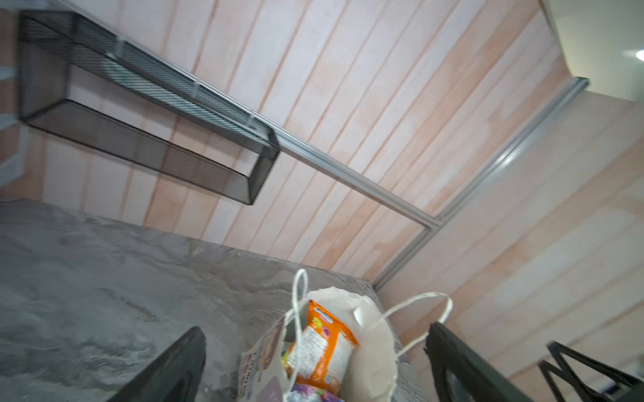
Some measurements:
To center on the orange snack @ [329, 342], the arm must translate right.
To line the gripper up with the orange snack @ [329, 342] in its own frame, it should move 22mm to the right and 272mm down.
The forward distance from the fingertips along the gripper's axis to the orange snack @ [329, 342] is 177mm.
